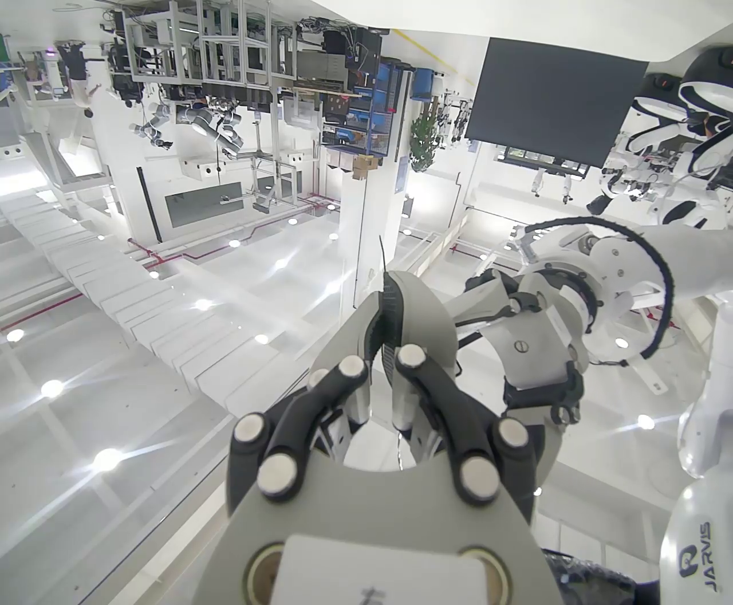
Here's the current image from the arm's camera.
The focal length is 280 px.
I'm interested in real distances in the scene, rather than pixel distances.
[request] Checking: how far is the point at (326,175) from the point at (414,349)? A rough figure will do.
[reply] 697 centimeters
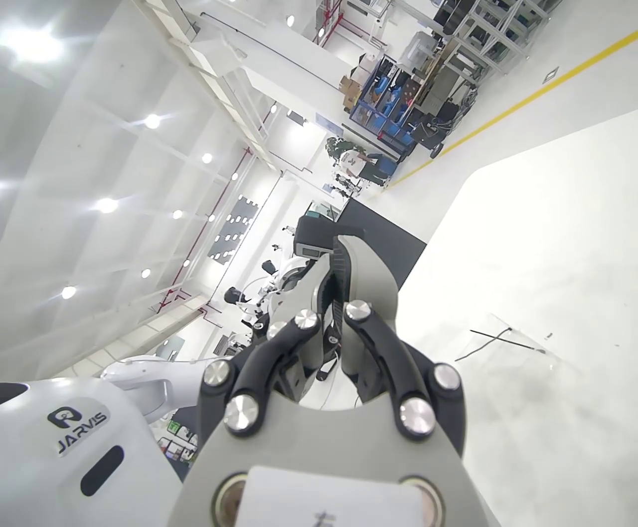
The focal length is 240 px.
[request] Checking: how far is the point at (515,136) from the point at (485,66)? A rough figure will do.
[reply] 257 centimeters
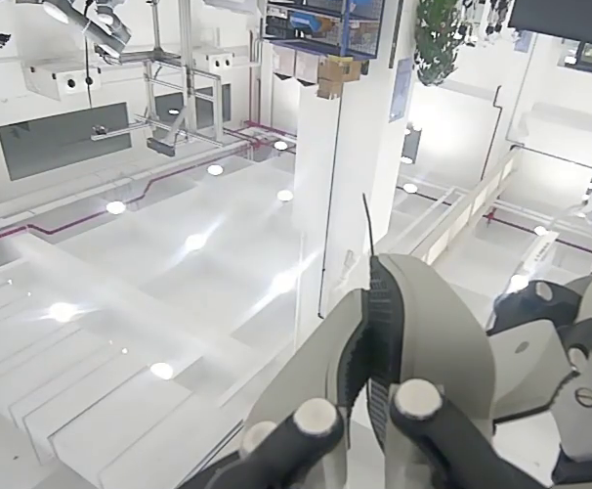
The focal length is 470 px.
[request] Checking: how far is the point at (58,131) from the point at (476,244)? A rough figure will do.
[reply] 515 centimeters
